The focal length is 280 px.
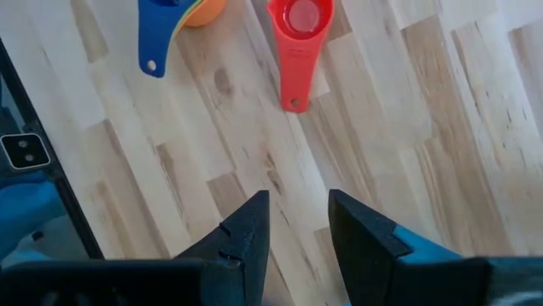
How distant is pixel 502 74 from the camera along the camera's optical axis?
27.3cm

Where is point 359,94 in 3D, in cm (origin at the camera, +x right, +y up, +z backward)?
(9.5, 6.4, -30.0)

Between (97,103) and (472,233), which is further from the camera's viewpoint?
(97,103)

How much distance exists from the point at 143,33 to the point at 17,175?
0.23m

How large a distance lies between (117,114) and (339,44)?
0.28m

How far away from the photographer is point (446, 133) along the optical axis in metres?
0.29

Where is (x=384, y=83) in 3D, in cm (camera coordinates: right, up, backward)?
(12.1, 7.5, -29.4)

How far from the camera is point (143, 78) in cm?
33.9

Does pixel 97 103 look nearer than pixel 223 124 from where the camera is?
No

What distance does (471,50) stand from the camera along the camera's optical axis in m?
0.28

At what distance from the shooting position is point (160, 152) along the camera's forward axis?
0.35 metres

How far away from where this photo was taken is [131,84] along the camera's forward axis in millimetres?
343

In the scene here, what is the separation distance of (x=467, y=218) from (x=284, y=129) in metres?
0.22

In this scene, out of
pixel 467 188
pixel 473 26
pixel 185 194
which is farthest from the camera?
pixel 185 194

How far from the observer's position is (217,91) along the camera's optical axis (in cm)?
32.6

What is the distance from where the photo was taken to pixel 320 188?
0.32m

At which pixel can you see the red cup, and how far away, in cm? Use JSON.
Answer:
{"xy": [298, 38], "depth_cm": 28.1}

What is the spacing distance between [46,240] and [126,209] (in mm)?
143
